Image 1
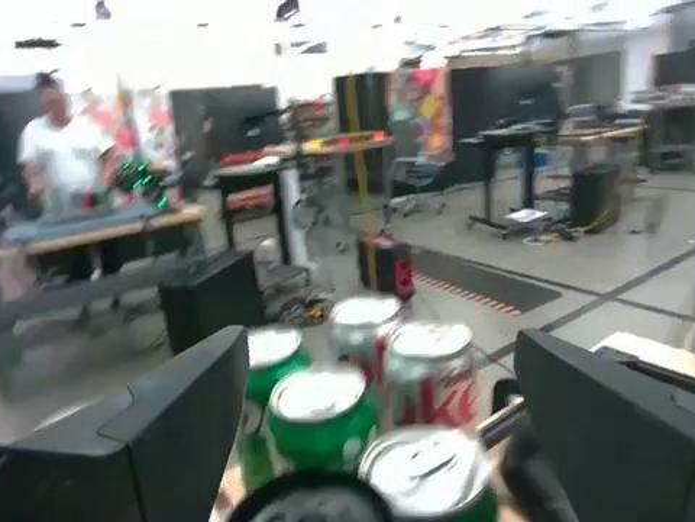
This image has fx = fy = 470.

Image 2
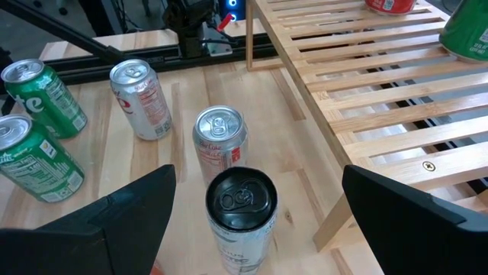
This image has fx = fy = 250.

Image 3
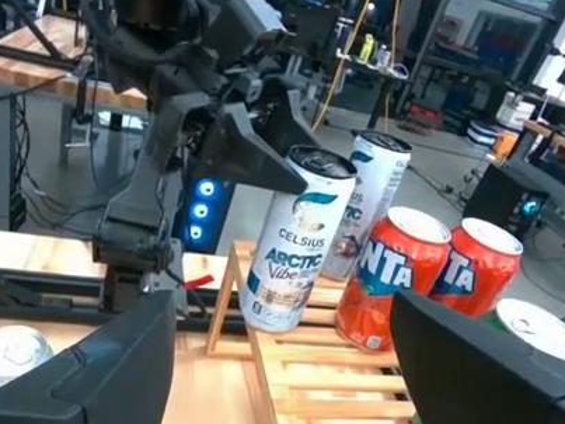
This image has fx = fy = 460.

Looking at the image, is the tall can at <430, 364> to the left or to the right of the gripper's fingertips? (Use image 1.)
right
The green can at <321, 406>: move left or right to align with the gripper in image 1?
right
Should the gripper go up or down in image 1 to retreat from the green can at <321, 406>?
up
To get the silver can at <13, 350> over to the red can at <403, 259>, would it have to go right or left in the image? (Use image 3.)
right
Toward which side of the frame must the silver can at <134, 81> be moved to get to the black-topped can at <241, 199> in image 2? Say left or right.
right
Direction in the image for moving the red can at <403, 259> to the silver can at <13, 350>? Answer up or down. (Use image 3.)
down
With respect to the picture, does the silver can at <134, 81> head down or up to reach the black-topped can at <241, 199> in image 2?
down
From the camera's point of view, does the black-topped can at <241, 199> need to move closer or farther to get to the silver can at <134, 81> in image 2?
farther
